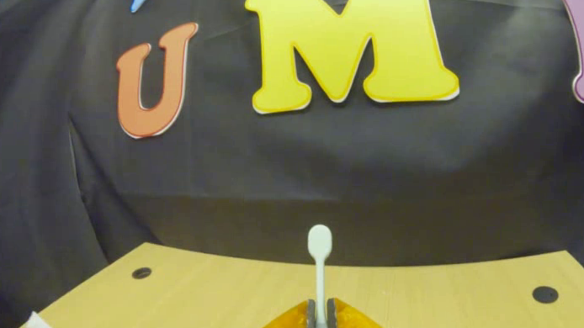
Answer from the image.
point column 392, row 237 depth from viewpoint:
0.427 meters
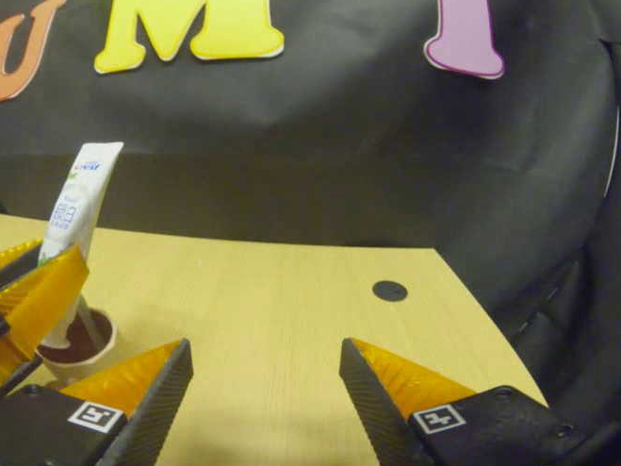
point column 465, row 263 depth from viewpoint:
0.525 meters
